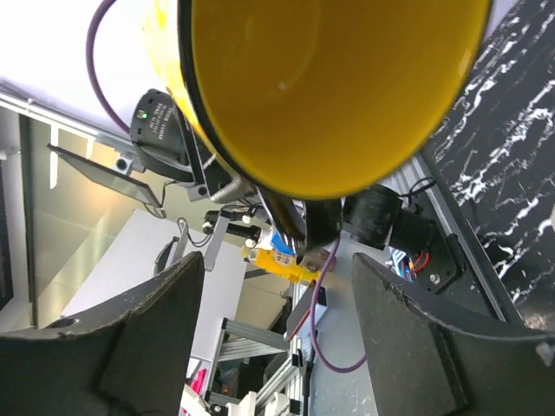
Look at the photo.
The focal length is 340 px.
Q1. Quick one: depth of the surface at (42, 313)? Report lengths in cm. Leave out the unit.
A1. 361.0

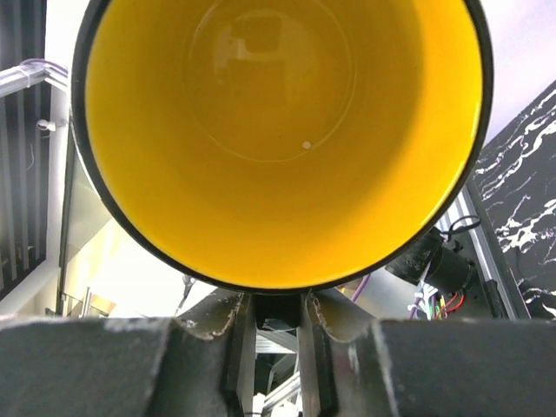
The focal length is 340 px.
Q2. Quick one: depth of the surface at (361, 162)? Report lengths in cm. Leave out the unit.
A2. 12.1

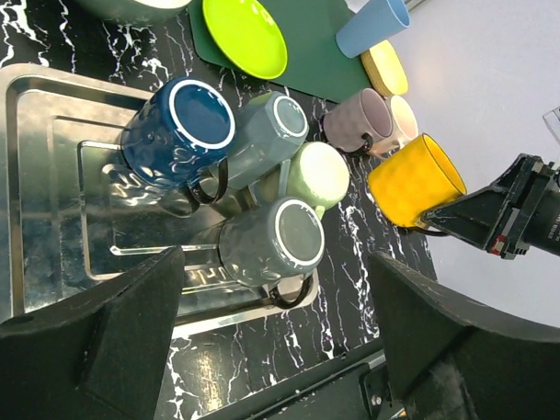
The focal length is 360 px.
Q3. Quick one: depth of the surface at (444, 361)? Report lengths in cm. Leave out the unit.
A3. 8.2

